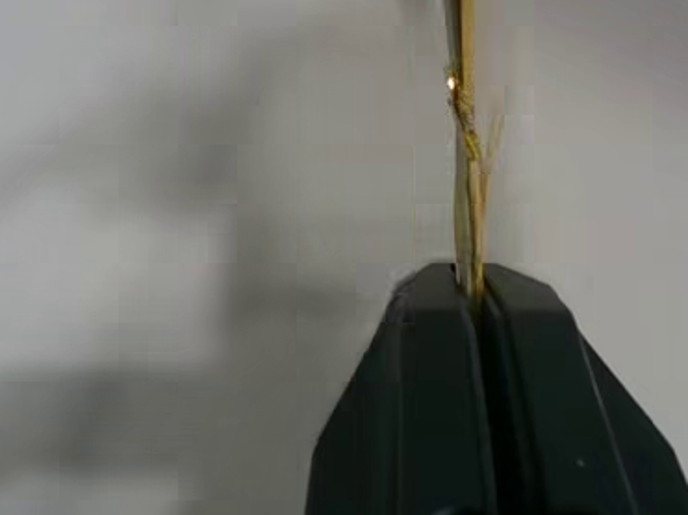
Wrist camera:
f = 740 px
**Which is the more faraway one, pixel <479, 375> or pixel <362, 21>?**
pixel <362, 21>

**Which is the more faraway one, pixel <427, 278> or pixel <242, 138>?**
pixel <242, 138>

**Find out if pixel <206, 71> is farther than 30 cm from the camera
True or false?**
False.

**how far apart pixel <479, 375> and pixel <206, 71>
I need it in centimetres. Digits only.**
10.2

